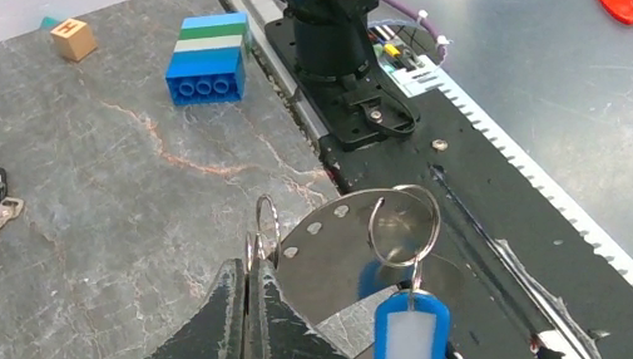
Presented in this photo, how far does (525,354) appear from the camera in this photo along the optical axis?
313mm

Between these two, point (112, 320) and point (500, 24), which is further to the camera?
point (500, 24)

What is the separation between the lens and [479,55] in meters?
0.499

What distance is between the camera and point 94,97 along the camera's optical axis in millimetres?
511

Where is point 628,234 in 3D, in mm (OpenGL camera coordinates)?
(194, -35, -361)

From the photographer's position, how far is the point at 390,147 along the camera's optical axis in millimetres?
429

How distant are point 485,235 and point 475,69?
0.585 feet

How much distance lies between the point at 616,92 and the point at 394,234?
37.3cm

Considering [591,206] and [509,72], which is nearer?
[591,206]

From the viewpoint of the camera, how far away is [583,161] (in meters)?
0.404

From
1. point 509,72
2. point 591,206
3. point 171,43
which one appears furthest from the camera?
point 171,43

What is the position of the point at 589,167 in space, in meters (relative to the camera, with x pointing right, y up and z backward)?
(0.188, 0.008, -0.400)

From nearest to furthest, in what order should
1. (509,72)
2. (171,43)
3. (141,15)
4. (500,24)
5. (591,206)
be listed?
(591,206) → (509,72) → (500,24) → (171,43) → (141,15)

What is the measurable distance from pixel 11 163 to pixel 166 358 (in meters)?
0.453

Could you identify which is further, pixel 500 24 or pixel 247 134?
pixel 500 24

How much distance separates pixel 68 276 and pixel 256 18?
1.117 feet

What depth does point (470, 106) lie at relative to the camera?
0.455 metres

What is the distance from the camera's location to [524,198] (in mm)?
385

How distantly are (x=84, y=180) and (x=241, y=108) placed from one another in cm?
14.8

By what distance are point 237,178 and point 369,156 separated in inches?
4.06

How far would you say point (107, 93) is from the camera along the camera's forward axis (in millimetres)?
514

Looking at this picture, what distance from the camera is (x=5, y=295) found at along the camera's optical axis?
36.1 centimetres

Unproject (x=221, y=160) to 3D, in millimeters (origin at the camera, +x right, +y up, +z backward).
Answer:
(-78, 16, -438)
